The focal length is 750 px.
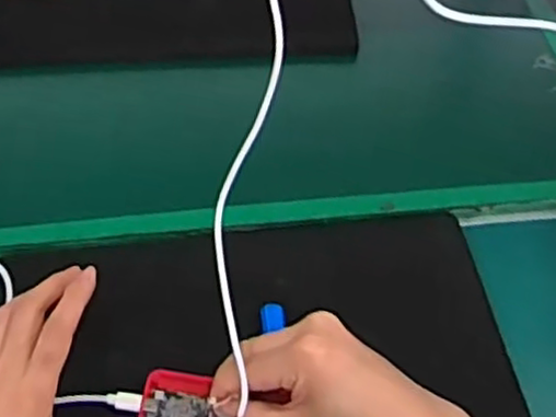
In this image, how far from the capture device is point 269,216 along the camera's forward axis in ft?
1.871

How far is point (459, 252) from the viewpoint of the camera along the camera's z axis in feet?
1.826

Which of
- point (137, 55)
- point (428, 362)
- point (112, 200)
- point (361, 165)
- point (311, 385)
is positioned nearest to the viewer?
point (311, 385)

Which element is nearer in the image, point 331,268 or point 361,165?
point 331,268

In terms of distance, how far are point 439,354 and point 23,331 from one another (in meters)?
0.267

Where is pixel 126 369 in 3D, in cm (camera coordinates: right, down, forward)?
(-10.3, 10.9, 51.1)

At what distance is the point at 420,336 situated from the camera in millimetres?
521

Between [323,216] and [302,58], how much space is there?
0.178m

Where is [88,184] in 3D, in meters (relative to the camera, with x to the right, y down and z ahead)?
(-0.157, -0.020, 0.611)

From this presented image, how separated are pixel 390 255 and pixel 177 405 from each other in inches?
7.17

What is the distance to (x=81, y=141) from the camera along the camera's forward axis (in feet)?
2.065

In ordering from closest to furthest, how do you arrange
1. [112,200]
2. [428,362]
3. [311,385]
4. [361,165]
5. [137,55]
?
[311,385], [428,362], [112,200], [137,55], [361,165]

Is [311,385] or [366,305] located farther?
[366,305]

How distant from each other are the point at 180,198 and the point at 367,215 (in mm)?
147

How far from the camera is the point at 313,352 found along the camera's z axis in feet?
1.295

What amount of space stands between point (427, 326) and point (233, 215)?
0.157 m

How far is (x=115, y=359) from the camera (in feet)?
1.682

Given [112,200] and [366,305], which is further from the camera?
[112,200]

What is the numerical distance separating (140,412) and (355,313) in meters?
0.160

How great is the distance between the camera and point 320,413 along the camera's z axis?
39.9cm

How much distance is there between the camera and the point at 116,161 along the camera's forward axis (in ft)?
2.038

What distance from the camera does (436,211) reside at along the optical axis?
0.583 meters

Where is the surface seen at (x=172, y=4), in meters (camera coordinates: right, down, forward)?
(-0.100, -0.194, 0.699)
